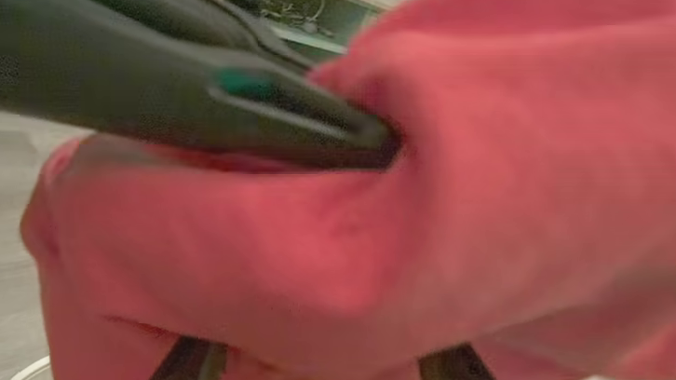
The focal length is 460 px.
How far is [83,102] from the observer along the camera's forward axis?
9.1 cm

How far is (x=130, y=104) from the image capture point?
0.091 m

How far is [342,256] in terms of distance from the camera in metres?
0.084

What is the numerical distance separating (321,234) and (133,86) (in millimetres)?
46

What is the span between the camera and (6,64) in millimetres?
90

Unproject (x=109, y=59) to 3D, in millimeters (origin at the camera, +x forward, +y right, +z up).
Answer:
(88, -43, 24)

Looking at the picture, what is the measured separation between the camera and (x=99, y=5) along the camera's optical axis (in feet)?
0.310

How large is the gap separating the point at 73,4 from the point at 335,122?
5.5cm

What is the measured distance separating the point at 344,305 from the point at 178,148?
0.048 meters

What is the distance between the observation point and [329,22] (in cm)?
163.4

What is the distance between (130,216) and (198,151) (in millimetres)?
19

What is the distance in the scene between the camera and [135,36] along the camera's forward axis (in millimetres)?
90

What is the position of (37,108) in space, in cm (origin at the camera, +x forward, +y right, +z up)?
(9.3, -6.1, 1.7)

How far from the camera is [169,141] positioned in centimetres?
9.4

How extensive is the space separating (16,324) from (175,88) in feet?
2.385

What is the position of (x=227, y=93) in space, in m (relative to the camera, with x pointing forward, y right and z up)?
(0.092, -0.022, 0.019)

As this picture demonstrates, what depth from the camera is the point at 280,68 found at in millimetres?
100
